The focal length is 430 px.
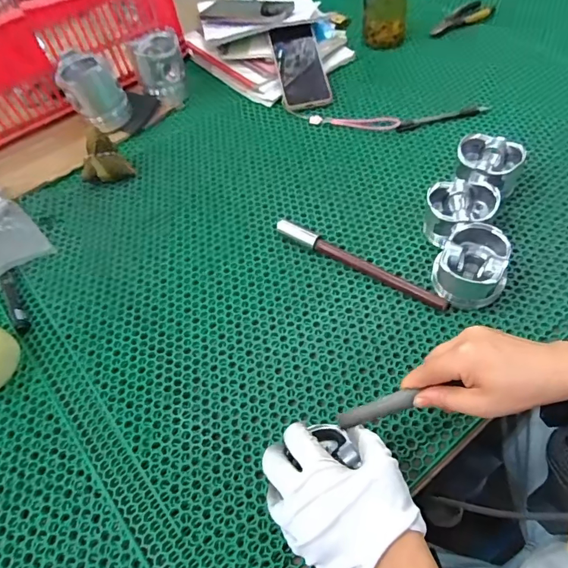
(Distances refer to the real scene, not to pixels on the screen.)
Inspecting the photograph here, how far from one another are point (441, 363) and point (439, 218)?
9.18 inches

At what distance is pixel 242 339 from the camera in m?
0.51

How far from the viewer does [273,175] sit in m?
0.69

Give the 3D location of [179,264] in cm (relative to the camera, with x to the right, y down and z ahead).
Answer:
(-13.2, -1.8, 59.7)

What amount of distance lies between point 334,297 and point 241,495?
252 mm

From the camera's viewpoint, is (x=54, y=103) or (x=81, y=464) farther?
(x=54, y=103)

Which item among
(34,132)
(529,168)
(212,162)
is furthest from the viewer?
(34,132)

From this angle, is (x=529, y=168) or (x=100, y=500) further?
(x=529, y=168)

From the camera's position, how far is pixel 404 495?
0.30 meters

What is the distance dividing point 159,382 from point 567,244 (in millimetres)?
525

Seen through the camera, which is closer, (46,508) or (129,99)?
(46,508)

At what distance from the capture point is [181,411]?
1.500ft

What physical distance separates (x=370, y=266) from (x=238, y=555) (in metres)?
0.35

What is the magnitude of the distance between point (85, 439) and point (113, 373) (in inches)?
3.04

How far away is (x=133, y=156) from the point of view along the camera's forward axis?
29.57 inches

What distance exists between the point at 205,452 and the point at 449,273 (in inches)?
12.61

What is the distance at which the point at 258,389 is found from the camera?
1.522ft

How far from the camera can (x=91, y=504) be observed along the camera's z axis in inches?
16.35

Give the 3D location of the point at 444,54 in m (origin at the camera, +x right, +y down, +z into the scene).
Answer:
(0.292, -0.398, 0.812)

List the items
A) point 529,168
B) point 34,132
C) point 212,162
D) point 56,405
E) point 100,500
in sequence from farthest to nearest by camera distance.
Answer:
point 34,132 > point 212,162 > point 529,168 > point 56,405 > point 100,500

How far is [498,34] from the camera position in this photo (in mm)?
840

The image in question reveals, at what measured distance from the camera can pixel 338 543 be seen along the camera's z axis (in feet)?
0.94

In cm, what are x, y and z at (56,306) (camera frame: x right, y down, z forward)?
(-28.0, 3.6, 58.0)
